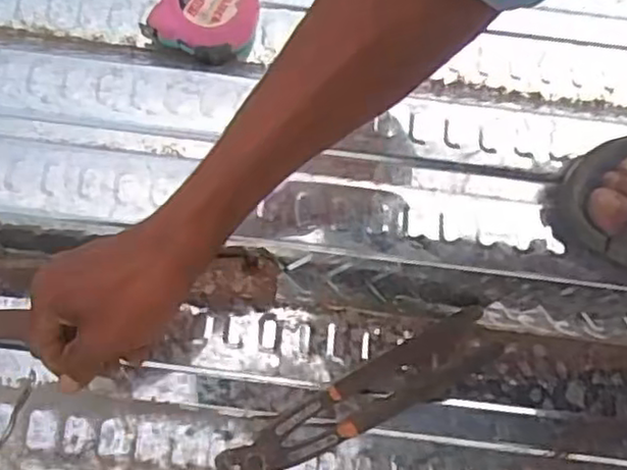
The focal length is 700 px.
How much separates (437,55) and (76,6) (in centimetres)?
34.7

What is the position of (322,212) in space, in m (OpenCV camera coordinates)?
(0.006, -0.017, 0.512)

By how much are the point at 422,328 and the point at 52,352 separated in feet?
0.894

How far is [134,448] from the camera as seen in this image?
0.493m

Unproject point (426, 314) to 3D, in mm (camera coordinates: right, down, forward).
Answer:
(84, 60, 543)

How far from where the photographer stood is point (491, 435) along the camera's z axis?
528 mm

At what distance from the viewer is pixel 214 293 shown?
51.0 cm

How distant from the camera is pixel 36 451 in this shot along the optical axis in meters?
0.483

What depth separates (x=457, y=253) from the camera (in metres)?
0.515

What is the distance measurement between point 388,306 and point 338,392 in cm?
7.8

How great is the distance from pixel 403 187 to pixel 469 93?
0.130 m

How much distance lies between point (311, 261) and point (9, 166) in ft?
0.755

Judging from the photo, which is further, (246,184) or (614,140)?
(614,140)

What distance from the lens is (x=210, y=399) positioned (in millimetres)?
508

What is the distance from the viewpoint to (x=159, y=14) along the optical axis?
53.7 cm

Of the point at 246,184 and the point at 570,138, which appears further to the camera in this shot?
the point at 570,138

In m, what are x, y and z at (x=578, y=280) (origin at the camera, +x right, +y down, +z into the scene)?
(0.187, 0.032, 0.522)

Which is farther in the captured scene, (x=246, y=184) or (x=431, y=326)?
(x=431, y=326)

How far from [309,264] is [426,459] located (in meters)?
0.163

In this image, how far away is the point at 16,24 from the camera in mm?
564

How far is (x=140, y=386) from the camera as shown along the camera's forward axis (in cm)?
50.1
